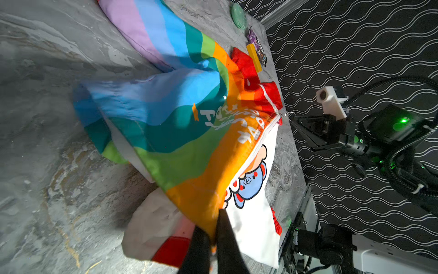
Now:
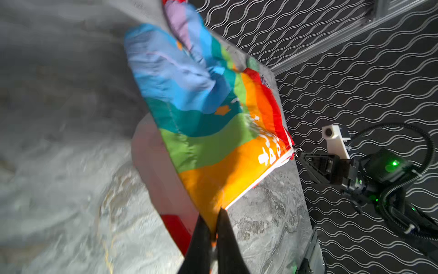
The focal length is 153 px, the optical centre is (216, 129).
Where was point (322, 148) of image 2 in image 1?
[317, 105]
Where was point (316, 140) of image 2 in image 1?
[311, 97]
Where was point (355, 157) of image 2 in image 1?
[352, 111]
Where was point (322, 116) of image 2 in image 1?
[317, 70]
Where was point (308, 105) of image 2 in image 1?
[303, 60]
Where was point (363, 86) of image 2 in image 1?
[362, 31]
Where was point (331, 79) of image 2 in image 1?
[328, 26]
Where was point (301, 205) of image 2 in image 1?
[296, 164]
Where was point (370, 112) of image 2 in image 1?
[369, 59]
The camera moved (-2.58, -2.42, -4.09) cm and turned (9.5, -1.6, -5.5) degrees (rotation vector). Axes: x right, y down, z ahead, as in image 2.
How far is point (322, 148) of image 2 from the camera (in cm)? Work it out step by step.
Same point in image 1: (317, 105)
Lens distortion: small
Corrected for the turn = (317, 105) rotated by (-9.5, 1.6, 5.5) degrees = (323, 140)
Shift in y = 140 - 148 = -8 px, too small to triangulate
Depth by eye ≈ 68.4 cm
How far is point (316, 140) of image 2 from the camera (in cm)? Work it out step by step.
Same point in image 1: (311, 97)
Lens distortion: small
Corrected for the turn = (311, 97) rotated by (-9.5, 1.6, 5.5) degrees = (317, 132)
Shift in y = 132 - 140 = -8 px, too small to triangulate
Depth by eye ≈ 70.3 cm
